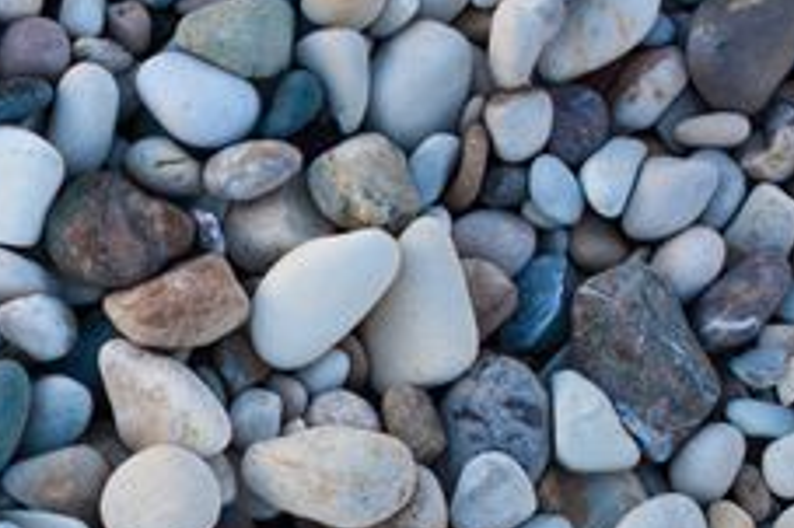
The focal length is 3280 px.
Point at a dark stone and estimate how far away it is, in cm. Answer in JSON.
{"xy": [645, 354], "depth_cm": 83.6}
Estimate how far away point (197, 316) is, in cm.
81.9
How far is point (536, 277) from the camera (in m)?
0.852
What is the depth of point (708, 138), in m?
0.859
